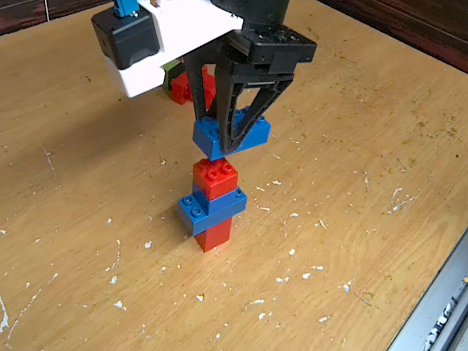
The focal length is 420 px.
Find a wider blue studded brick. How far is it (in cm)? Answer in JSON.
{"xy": [202, 213], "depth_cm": 39.9}
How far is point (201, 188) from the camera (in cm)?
38.6
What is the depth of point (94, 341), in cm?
36.5
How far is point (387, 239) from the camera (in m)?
0.478
